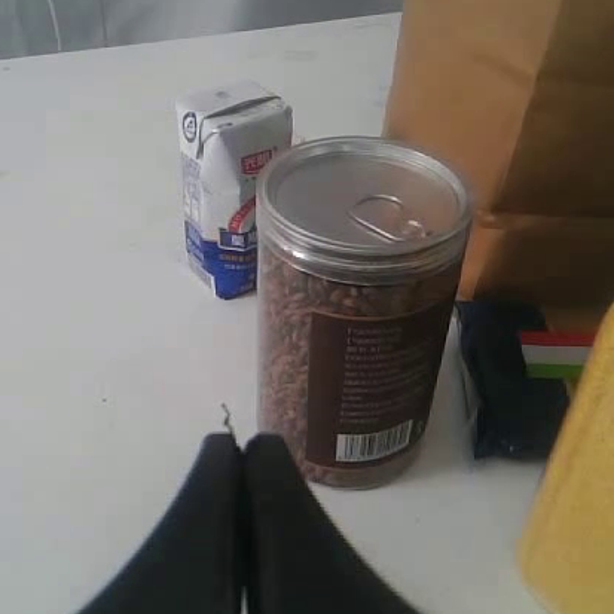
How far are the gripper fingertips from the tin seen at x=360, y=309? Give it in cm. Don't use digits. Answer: Thirteen centimetres
